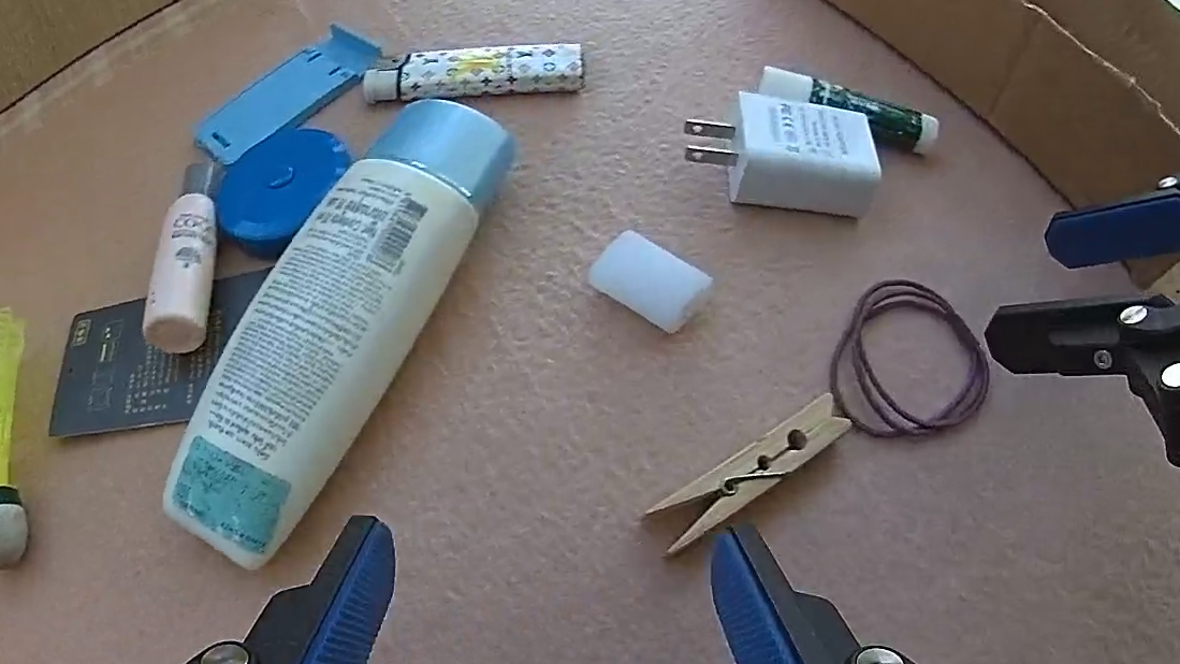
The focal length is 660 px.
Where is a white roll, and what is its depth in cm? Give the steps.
Location: (651, 280)
Opposite edges: (601, 252), (697, 310)
Size in the image = sqrt((697 - 601)^2 + (310 - 252)^2) = 112 px
True size: about 3.2 cm
Distance = focal length * true size / size in the image = 660 * 3.2 / 112 = 18.9 cm
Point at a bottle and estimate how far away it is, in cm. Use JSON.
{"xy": [334, 330], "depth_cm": 16.0}
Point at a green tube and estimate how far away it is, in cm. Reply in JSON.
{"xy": [857, 105], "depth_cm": 21.2}
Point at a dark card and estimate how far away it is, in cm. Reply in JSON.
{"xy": [131, 364], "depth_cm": 18.4}
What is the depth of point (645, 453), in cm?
17.1
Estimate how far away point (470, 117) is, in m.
0.190
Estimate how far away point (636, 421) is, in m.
0.175
